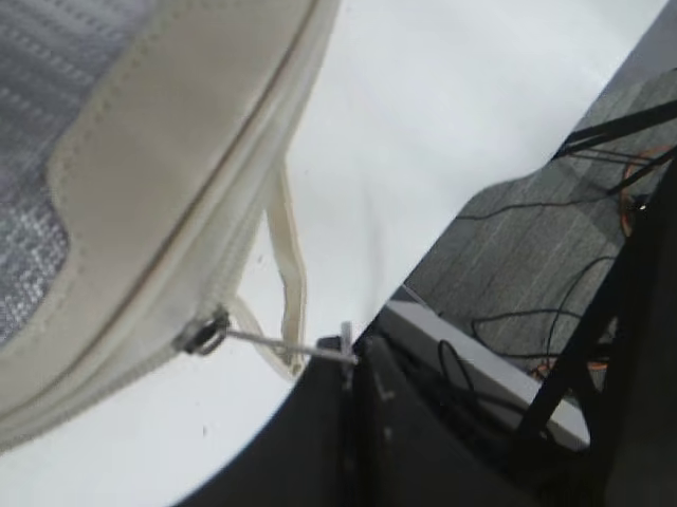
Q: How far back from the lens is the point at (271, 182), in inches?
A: approx. 10.4 in
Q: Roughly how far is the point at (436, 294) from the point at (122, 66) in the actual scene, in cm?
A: approx. 94.1 cm
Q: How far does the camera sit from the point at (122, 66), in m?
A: approx. 0.235 m
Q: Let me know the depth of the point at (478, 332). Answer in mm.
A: approx. 1131 mm
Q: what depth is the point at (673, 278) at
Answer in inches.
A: approx. 13.6 in
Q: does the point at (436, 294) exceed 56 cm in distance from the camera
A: yep
